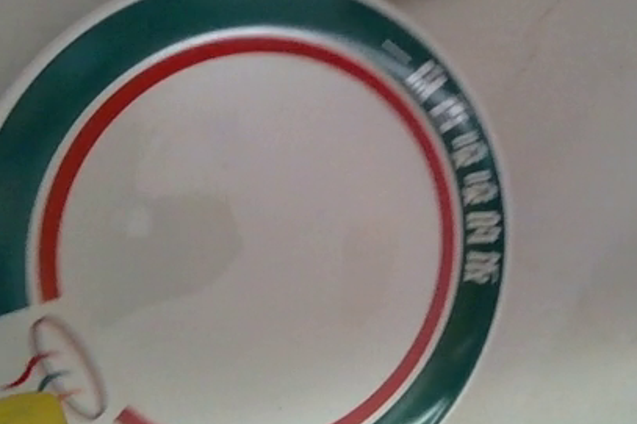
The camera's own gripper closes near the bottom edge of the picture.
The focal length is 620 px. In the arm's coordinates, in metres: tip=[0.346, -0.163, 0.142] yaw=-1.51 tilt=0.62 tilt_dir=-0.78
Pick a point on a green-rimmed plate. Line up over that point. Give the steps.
Green-rimmed plate: at (240, 243)
Spot straight below the gripper: (199, 286)
Error right in the image: about 0.014 m
Error up in the image: about 0.013 m
Image right, in the arm's axes = (cos(yaw), sin(yaw)) = (cos(-1.51), sin(-1.51)) = (0.061, -0.998)
Image up, in the arm's axes = (-sin(yaw), cos(yaw)) = (0.998, 0.061)
Move = error right * image right + error up * image up = 0.014 * (0.061, -0.998) + 0.013 * (0.998, 0.061) = (0.014, -0.013) m
Target = tip + move = (0.346, -0.163) + (0.014, -0.013) = (0.360, -0.176) m
Distance to move = sqrt(0.014^2 + (-0.013)^2) = 0.019 m
Lined up before moving (within 0.02 m)? 0.019 < 0.02, so yes
